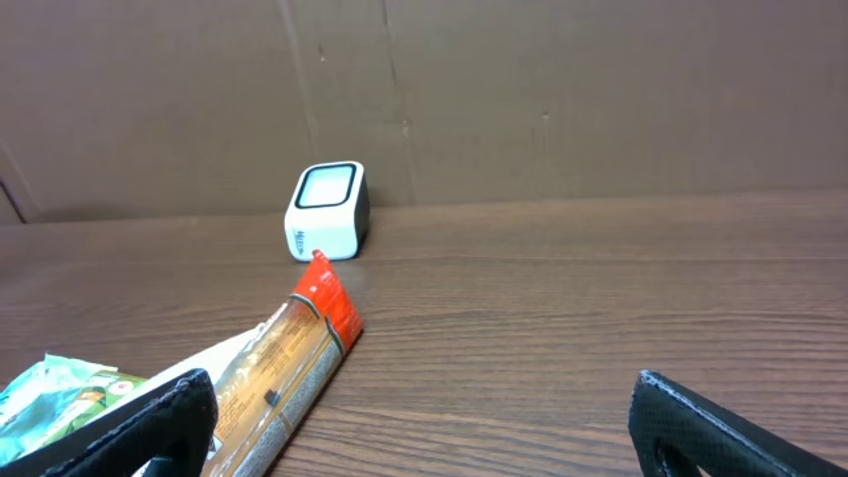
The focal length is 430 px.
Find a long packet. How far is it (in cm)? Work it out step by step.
Pixel: (278, 372)
Opposite edges: (241, 350), (315, 399)
Span in pixels = √((315 − 241)² + (399 − 350)²) = 89 px
Actual span ≈ 6.7 cm
Distance = focal length × actual span / span in pixels = 430 × 6.7 / 89 = 32.4 cm
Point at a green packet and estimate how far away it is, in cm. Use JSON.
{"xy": [110, 384], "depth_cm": 31.9}
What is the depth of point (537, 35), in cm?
52.7
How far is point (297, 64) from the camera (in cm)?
61.0
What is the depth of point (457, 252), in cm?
51.3
